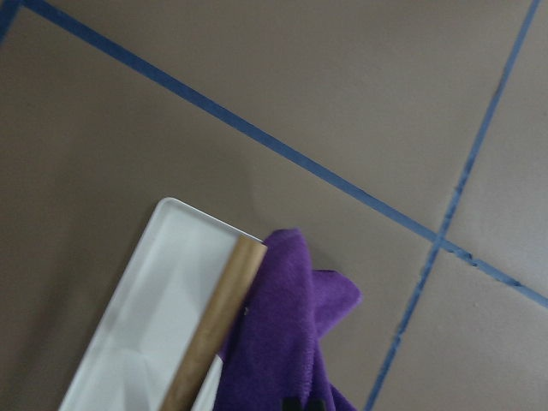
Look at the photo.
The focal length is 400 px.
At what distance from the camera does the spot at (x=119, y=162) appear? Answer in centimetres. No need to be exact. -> Around 29 centimetres.
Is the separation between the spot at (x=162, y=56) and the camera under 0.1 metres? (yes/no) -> No
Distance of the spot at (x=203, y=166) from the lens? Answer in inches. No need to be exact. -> About 12 inches from the camera.
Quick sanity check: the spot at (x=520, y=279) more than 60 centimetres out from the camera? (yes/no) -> No
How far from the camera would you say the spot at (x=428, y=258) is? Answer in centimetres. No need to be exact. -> Somewhere near 39 centimetres.
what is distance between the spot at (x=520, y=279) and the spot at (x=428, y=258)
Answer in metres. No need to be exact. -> I get 0.13 metres.
